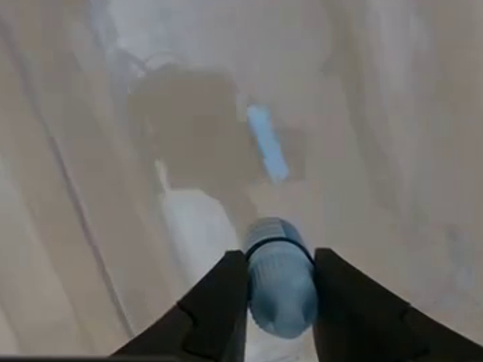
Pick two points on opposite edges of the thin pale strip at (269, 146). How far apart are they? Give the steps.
Real size ~ 4.0 cm
Opposite edges: (254, 105), (282, 181)
Apparent size = sqrt((282 - 254)**2 + (181 - 105)**2) = 81 px
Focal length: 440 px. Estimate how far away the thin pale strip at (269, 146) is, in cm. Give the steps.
Depth = focal length * real size / apparent size = 440 * 4.0 / 81 = 21.7 cm
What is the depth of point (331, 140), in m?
0.222
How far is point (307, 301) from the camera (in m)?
0.093
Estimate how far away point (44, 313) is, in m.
0.220
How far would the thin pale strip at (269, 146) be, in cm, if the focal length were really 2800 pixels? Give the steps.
Depth = focal length * real size / apparent size = 2800 * 4.0 / 81 = 138.3 cm
